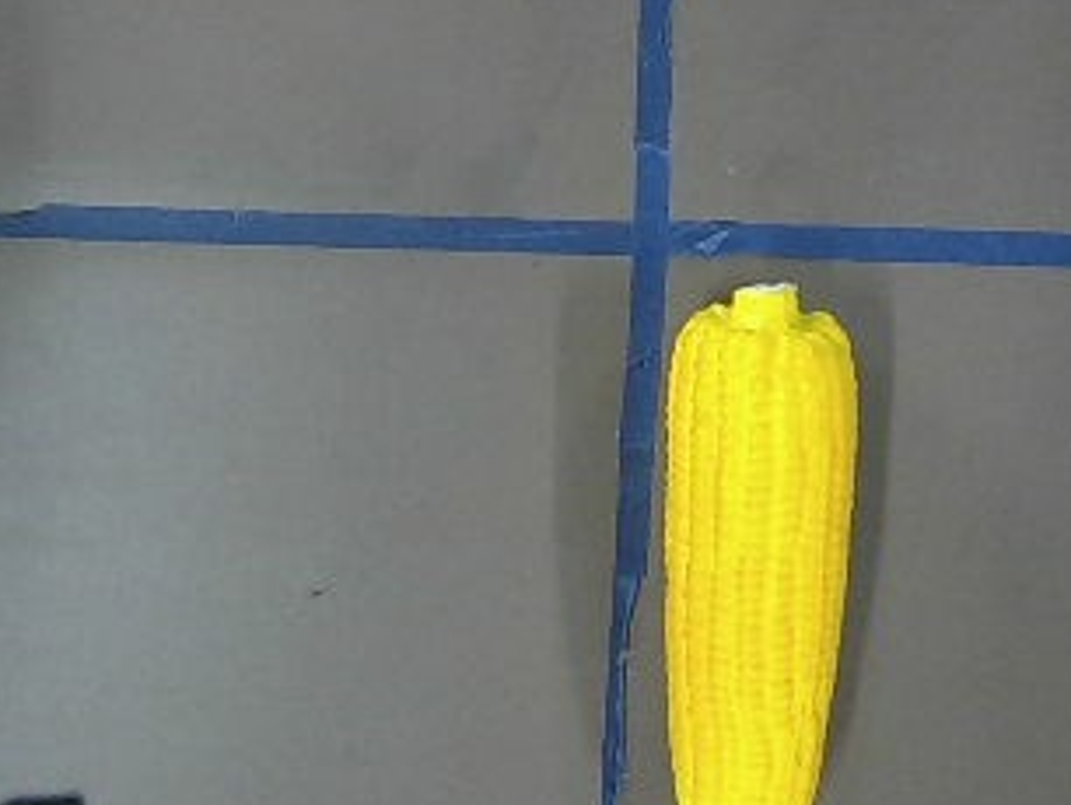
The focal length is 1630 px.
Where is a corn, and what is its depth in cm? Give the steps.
Position in the image: (757, 589)
Opposite edges: (663, 607), (848, 607)
Apparent span = 848 − 663 = 185 px
True span ≈ 5.0 cm
Distance = focal length × true span ÷ apparent span = 1630 × 5.0 ÷ 185 = 44.1 cm
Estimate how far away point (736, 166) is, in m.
0.457
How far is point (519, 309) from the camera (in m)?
0.464
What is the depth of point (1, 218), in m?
0.463
